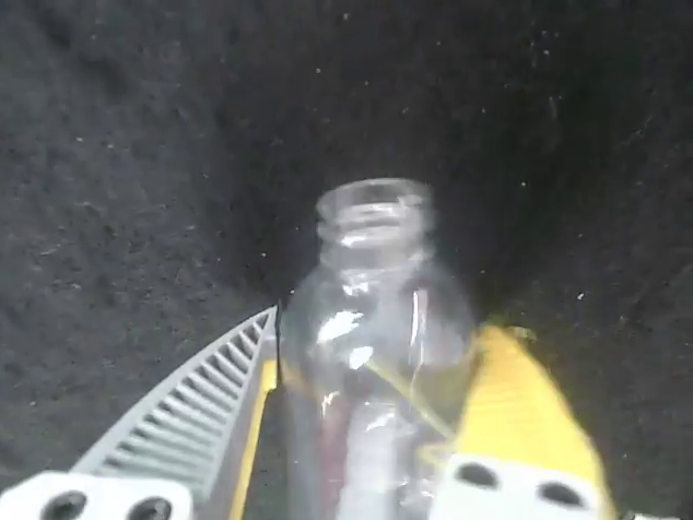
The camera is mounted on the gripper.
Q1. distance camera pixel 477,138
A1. 0.110 m, roughly.

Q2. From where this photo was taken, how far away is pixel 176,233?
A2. It's roughly 0.115 m from the lens.

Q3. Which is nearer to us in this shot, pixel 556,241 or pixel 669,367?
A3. Pixel 556,241, by the look of it.

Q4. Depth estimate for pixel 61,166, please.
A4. 0.106 m.

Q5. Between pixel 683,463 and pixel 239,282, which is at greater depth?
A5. That's pixel 683,463.

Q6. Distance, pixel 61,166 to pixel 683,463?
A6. They're about 0.202 m apart.

